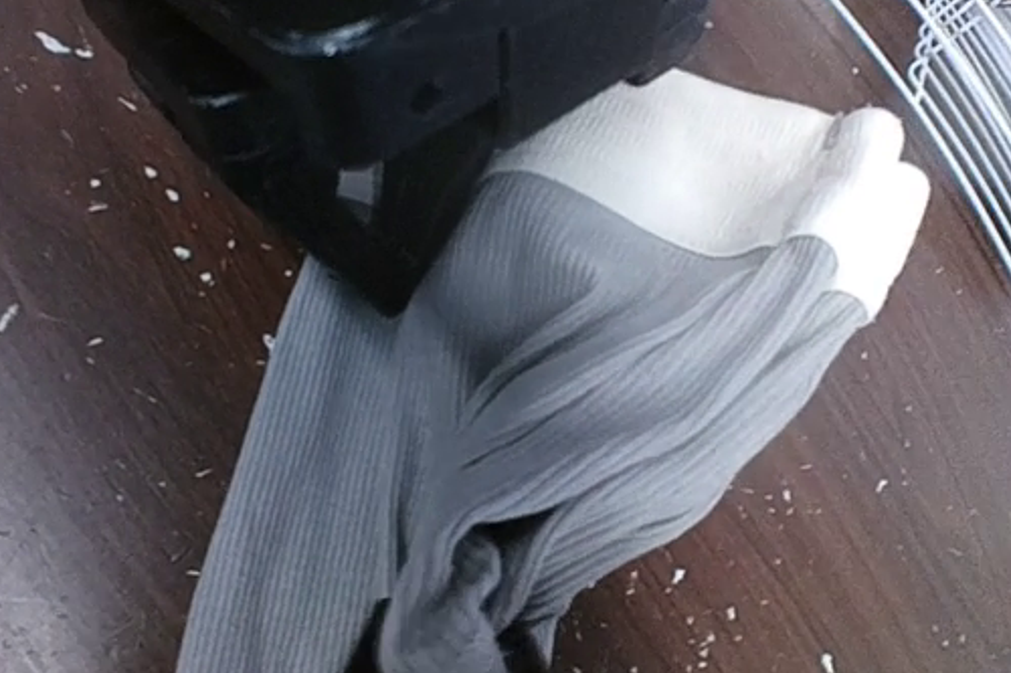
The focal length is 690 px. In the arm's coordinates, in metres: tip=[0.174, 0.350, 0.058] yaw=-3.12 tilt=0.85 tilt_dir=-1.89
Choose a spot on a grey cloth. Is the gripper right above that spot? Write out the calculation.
Grey cloth: at (462, 457)
Where the gripper would land: (366, 597)
Gap right in the image ≈ 0.018 m
Gap up in the image ≈ 0.031 m
Image right, in the arm's axes = (cos(yaw), sin(yaw)) = (cos(-3.12), sin(-3.12)) = (-1.000, -0.022)
Image up, in the arm's axes = (-sin(yaw), cos(yaw)) = (0.022, -1.000)
Move = gap right × image right + gap up × image up = 0.018 × (-1.000, -0.022) + 0.031 × (0.022, -1.000) = (-0.017, -0.031) m
New position = tip + move = (0.174, 0.350) + (-0.017, -0.031) = (0.157, 0.319) m
Distance to move = √((-0.017)² + (-0.031)²) = 0.035 m
Lined up (within 0.02 m)? 0.035 ≥ 0.02, so no
